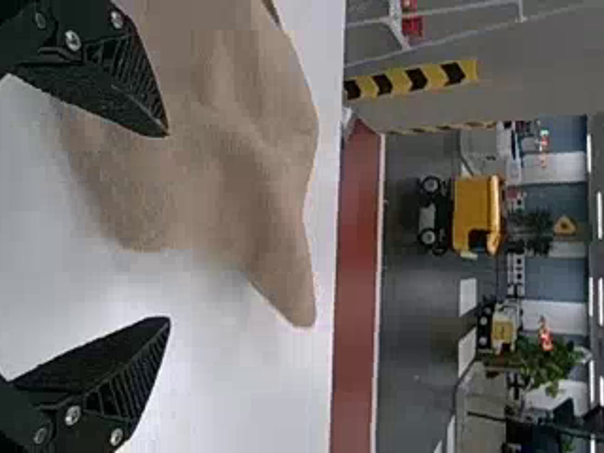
The extra depth of the surface at (589, 148) over the towel at pixel (240, 142) is 11.49 m.
Along the camera's viewing axis, the surface at (399, 250) is 3.55 m out.
The actual distance between the towel at pixel (240, 142) and the surface at (248, 202) is close to 0.05 m.
The z-distance from the camera to the surface at (489, 267) is 9.64 m.
Straight-line distance, the surface at (484, 233) to the surface at (489, 267): 6.64 m.
The surface at (216, 70) and the surface at (589, 148) are 14.63 m apart.
Between the surface at (248, 202) and the surface at (335, 78), the lens is nearest to the surface at (248, 202).
